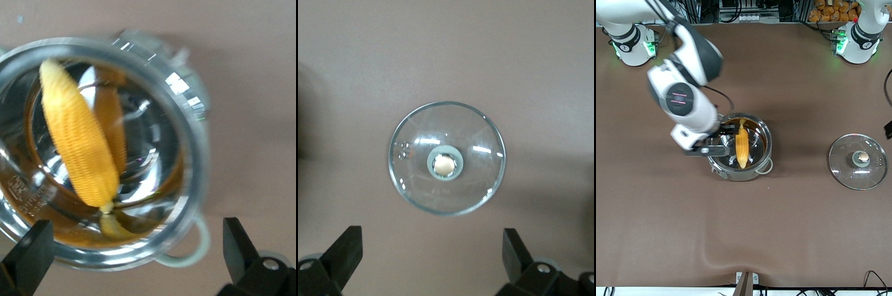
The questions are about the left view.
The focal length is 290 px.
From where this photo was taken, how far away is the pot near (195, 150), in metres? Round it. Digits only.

0.24

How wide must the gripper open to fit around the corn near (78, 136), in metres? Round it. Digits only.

0.04

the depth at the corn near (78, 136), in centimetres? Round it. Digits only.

24

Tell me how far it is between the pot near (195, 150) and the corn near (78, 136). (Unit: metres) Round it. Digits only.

0.10

